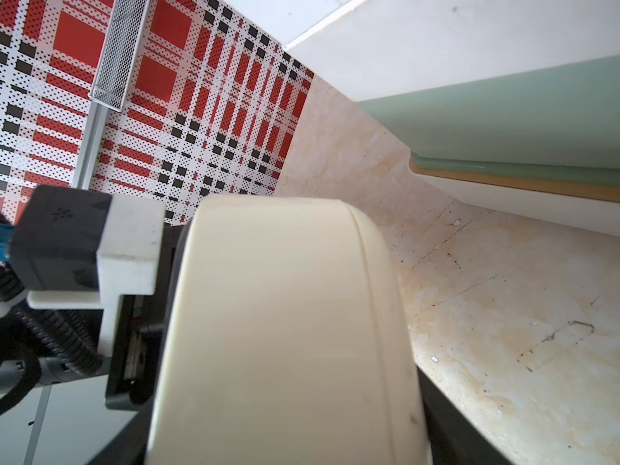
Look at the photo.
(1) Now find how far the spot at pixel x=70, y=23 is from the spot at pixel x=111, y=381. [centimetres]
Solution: 66.9
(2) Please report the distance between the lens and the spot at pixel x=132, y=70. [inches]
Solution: 20.1
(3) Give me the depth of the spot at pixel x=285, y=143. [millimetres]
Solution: 758
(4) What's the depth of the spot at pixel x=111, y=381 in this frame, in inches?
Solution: 5.0
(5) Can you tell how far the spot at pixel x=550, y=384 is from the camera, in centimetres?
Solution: 22.5
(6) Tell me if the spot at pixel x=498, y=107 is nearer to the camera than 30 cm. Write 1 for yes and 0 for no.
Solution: 1
